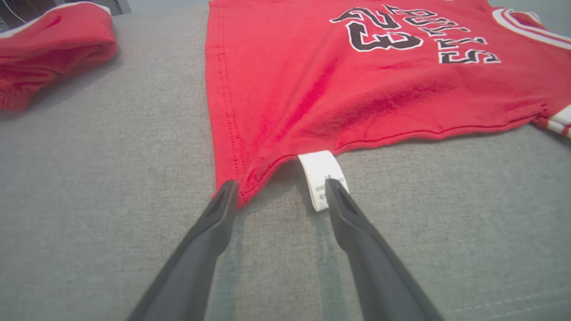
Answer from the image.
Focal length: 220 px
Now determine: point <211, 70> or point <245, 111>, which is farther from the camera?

Point <211, 70>

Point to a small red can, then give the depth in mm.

Not in the image

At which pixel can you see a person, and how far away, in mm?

Person not visible

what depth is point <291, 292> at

109mm

